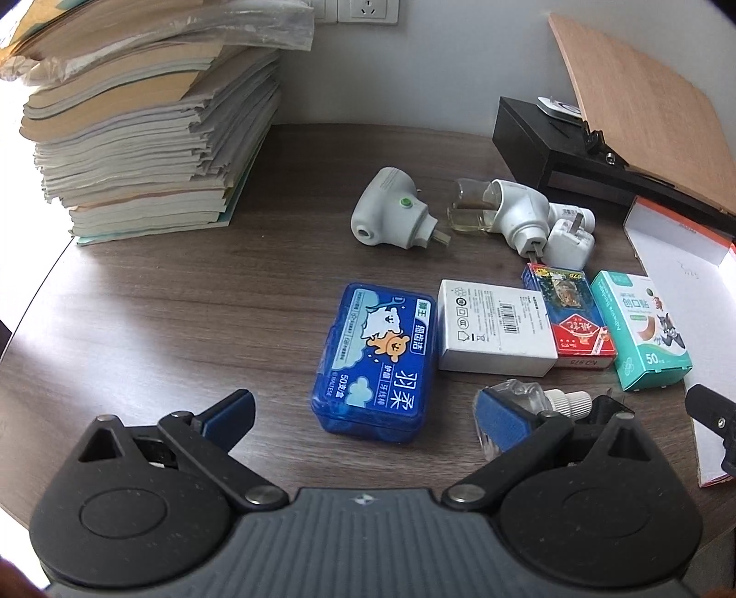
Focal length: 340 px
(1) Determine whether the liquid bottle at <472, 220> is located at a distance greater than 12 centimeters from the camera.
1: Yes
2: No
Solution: 1
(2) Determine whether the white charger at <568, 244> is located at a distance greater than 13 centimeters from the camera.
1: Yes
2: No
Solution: 1
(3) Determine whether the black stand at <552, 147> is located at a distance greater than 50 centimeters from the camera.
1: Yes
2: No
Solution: 2
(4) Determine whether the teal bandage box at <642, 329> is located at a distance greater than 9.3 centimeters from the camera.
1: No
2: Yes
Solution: 2
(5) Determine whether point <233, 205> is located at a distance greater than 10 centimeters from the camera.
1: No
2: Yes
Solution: 2
